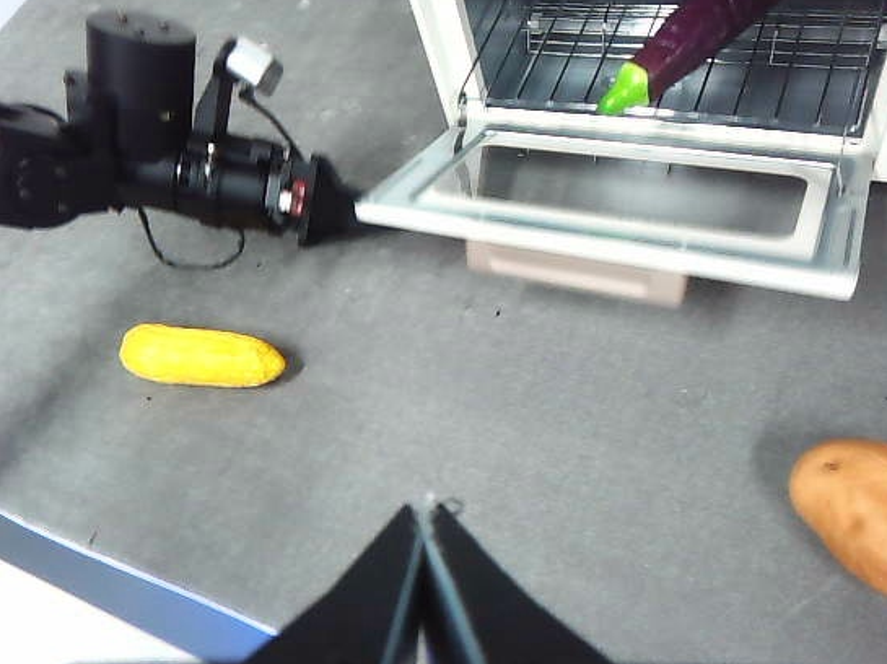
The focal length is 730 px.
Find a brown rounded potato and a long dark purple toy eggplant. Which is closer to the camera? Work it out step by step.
Brown rounded potato: at (869, 516), depth ≈ 35.6 cm
Long dark purple toy eggplant: at (699, 41), depth ≈ 44.2 cm
Depths: 35.6 < 44.2
Answer: brown rounded potato
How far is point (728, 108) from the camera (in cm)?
53.4
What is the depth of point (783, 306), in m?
0.477
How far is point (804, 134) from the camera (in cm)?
46.8
